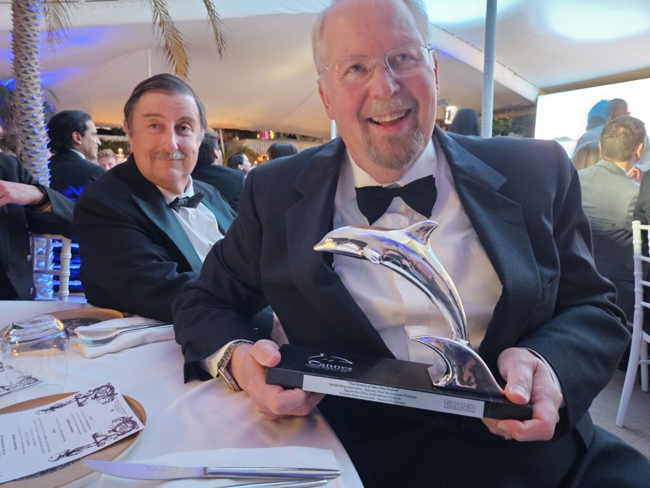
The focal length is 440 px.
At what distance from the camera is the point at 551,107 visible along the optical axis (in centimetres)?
944

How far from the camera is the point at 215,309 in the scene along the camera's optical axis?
43.5 inches

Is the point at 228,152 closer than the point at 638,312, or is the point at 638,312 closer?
the point at 638,312

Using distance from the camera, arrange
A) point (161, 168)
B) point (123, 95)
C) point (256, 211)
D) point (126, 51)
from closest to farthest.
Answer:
point (256, 211) < point (161, 168) < point (126, 51) < point (123, 95)

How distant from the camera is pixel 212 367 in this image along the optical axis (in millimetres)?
982

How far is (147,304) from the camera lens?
54.9 inches

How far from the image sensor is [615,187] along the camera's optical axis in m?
3.28

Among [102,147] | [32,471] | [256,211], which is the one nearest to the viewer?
[32,471]

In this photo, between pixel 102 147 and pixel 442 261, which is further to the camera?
pixel 102 147

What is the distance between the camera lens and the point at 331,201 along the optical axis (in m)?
1.08

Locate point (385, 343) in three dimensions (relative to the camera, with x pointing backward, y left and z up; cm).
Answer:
(-102, -14, -23)

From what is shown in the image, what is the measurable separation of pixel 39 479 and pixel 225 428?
284mm

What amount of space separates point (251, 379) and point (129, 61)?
397 inches

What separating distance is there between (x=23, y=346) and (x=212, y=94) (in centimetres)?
1149

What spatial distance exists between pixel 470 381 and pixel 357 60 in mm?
747

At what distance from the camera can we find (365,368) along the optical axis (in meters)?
0.77

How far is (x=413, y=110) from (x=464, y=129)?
11.4 feet

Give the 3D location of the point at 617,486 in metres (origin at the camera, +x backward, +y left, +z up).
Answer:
(-0.95, -0.63, -0.52)

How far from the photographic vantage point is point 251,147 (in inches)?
629

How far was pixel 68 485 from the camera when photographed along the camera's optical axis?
1.99 feet

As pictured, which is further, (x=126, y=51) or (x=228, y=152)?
(x=228, y=152)

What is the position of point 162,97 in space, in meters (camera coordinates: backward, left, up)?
(-1.78, 0.66, 0.59)

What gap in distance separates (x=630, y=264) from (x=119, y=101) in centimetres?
1123
